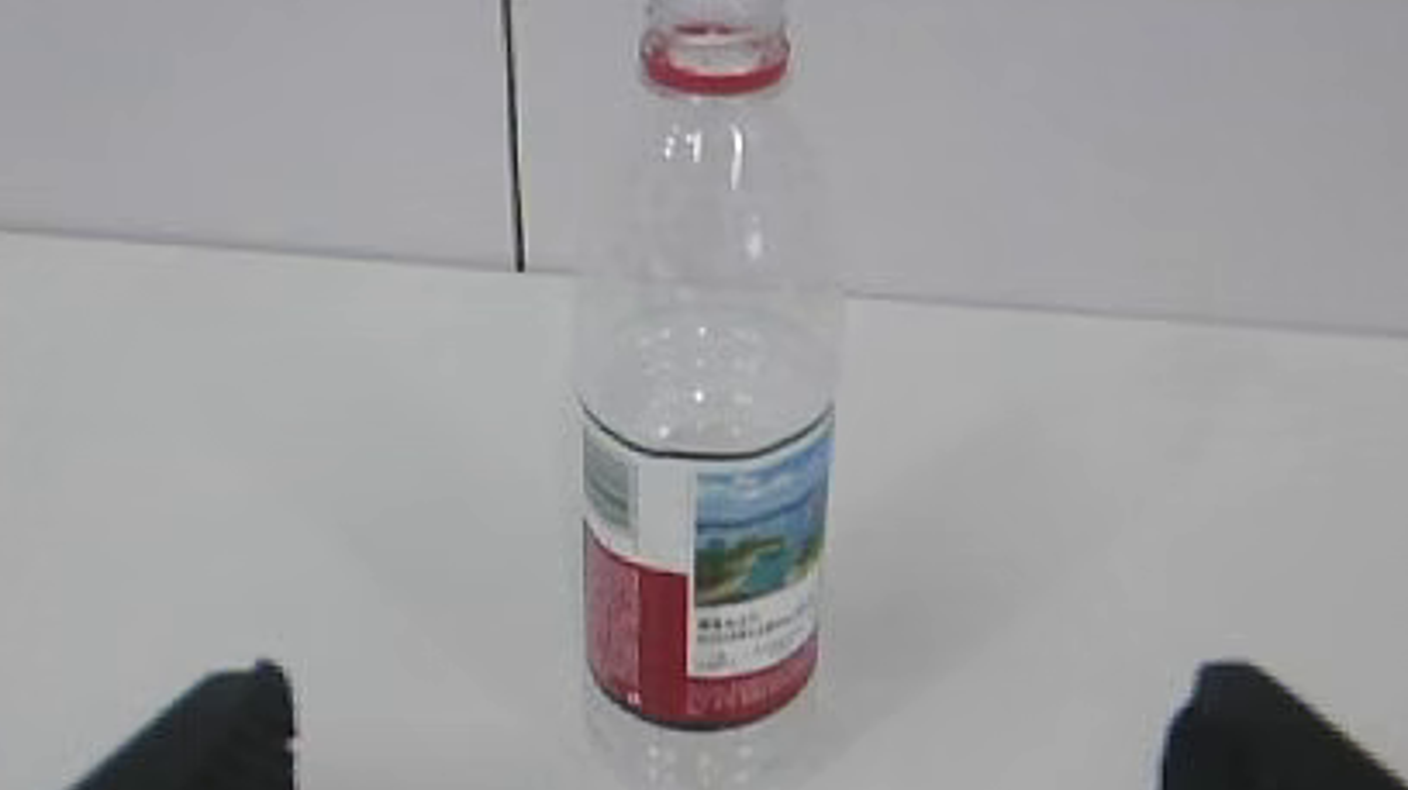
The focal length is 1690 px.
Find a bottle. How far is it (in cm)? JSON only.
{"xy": [705, 370], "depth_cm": 37.8}
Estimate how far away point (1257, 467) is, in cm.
58.7
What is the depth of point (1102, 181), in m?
0.634
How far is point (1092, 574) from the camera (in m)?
0.539
